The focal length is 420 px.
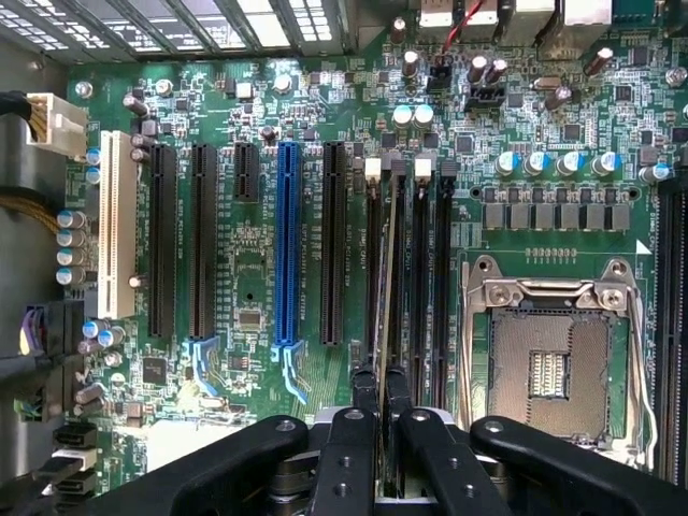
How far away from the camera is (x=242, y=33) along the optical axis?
0.180m

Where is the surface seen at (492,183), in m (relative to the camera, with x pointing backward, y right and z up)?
(-0.186, 0.066, 0.035)

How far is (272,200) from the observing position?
198 mm

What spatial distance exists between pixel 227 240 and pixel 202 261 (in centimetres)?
1.6

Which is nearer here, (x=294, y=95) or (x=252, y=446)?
(x=252, y=446)

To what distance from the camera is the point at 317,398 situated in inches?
7.71

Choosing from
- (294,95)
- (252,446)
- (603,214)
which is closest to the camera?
(252,446)

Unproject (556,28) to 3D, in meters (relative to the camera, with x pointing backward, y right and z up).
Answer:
(-0.163, 0.083, 0.091)

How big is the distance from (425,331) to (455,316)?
15 mm

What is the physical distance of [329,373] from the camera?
19.5 centimetres

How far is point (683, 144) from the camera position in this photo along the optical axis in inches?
7.01

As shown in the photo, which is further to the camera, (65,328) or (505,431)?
(65,328)

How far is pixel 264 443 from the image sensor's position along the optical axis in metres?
0.094

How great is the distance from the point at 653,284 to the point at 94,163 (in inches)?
10.12

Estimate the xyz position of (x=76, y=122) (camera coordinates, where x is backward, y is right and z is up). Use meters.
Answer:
(-0.199, -0.127, 0.067)

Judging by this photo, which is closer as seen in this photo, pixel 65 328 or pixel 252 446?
pixel 252 446

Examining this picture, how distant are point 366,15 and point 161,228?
132mm

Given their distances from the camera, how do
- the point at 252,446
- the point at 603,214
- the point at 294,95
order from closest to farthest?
the point at 252,446, the point at 603,214, the point at 294,95

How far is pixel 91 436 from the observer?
20.5cm

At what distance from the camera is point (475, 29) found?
177mm

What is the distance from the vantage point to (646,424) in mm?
178

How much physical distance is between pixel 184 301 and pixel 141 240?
3.7 cm

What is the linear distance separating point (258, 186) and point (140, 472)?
152 mm
